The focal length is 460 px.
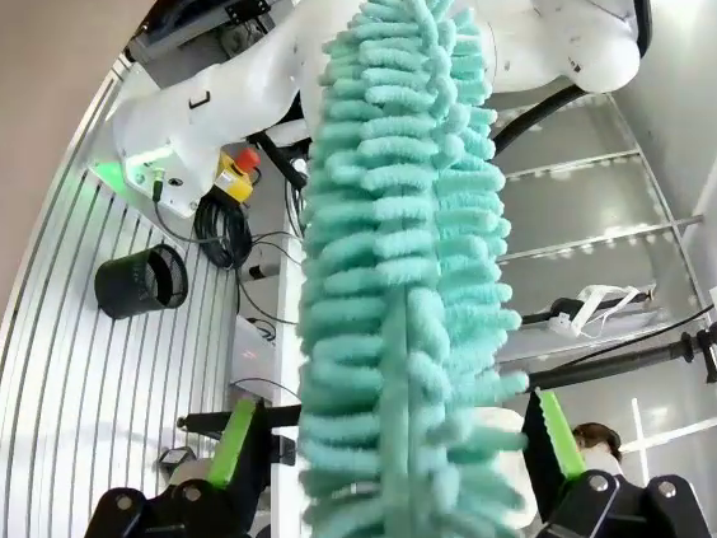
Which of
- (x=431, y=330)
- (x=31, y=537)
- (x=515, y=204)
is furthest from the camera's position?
(x=515, y=204)

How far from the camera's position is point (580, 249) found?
250.0cm

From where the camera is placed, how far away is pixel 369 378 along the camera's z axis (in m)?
0.12

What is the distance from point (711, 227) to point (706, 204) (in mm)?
137

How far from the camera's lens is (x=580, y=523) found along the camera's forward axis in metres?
0.08

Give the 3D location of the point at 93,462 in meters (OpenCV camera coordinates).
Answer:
(-0.319, 0.232, 0.457)

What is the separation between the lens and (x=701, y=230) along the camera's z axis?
2.24m

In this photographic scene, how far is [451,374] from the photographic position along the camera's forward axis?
121 millimetres

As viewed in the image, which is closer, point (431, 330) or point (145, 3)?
point (431, 330)

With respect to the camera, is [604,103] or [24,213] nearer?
[24,213]

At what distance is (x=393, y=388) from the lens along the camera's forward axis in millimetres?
117

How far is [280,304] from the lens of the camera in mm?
822

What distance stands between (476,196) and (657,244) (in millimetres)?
2818

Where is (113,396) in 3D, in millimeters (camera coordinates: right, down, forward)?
(-316, 163, 521)

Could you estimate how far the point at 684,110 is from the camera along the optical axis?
2.08m

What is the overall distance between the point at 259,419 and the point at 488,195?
0.330ft

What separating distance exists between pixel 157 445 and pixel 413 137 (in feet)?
1.97

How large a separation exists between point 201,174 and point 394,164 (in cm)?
59.1

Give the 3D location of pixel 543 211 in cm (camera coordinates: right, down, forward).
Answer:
(114.6, -35.7, 268.7)

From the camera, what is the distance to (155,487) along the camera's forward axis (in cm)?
54.2

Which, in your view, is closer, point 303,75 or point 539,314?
point 303,75

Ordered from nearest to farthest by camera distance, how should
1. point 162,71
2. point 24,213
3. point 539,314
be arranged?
1. point 24,213
2. point 539,314
3. point 162,71

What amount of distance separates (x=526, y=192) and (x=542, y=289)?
2.200 feet
